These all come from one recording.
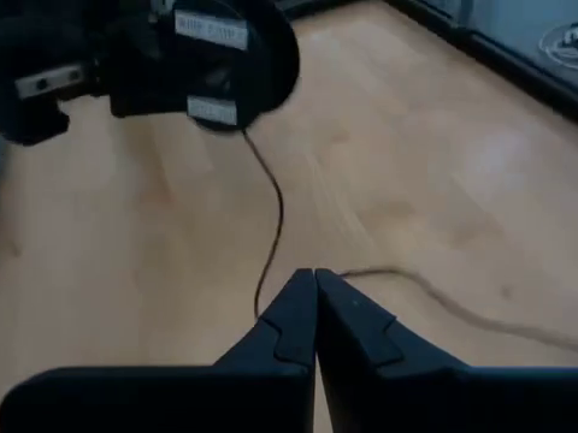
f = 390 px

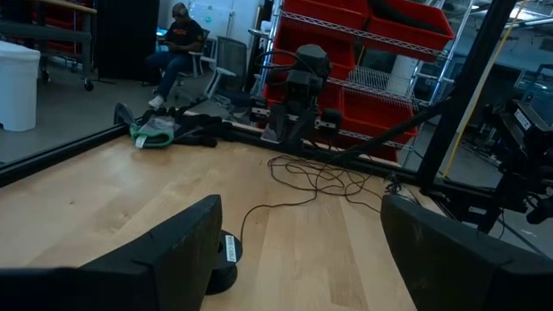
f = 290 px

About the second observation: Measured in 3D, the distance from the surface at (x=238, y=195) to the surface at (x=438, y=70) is 231 cm.
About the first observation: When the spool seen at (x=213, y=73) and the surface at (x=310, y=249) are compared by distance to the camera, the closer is the spool seen at (x=213, y=73).
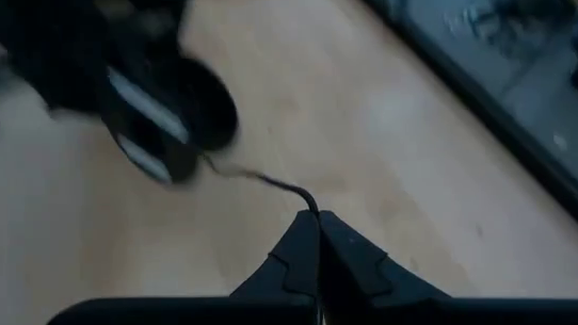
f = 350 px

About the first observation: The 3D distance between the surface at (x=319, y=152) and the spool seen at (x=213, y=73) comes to 17 cm.
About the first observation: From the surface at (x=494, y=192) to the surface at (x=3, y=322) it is 38 cm.
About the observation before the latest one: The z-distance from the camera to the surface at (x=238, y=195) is 49 cm.
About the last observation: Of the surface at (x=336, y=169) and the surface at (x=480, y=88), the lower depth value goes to the surface at (x=336, y=169).
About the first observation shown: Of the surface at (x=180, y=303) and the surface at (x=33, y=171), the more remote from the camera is the surface at (x=33, y=171).
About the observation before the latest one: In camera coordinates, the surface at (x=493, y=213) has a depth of 74 cm.
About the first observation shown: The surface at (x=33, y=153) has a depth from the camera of 41 cm.
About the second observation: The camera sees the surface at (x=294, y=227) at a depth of 44 cm.
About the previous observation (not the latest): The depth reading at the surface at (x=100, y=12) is 347 cm.
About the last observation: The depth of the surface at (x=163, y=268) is 25 cm.
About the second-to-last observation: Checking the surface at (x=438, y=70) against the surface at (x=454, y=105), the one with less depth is the surface at (x=454, y=105).
